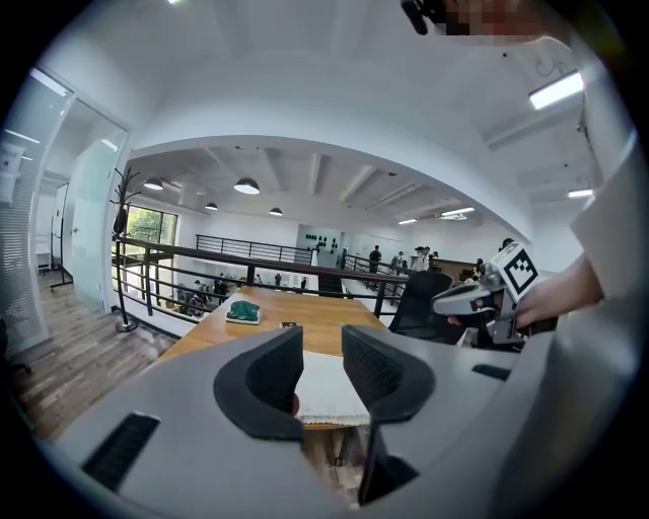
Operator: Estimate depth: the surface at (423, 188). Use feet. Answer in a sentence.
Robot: The camera is separated from the surface at (423, 188) by 13.3 feet.
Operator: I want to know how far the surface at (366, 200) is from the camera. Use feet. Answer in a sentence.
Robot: The distance between the lens and the surface at (366, 200) is 20.9 feet.
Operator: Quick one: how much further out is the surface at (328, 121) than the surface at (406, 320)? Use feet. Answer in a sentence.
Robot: Along the optical axis, the surface at (328, 121) is offset behind the surface at (406, 320) by 1.3 feet.
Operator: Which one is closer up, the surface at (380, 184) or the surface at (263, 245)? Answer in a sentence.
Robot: Depth-wise, of the surface at (380, 184) and the surface at (263, 245), the nearer is the surface at (380, 184).
